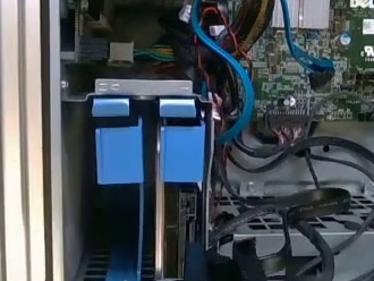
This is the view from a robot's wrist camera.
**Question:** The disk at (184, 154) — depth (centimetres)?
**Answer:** 20.8

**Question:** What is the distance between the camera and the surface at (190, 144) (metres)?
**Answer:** 0.208

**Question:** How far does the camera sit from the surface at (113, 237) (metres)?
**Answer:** 0.321

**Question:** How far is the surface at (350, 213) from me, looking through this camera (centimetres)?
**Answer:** 32.3

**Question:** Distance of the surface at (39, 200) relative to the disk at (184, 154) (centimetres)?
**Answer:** 18.7

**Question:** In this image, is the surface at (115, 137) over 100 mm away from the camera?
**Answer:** Yes.

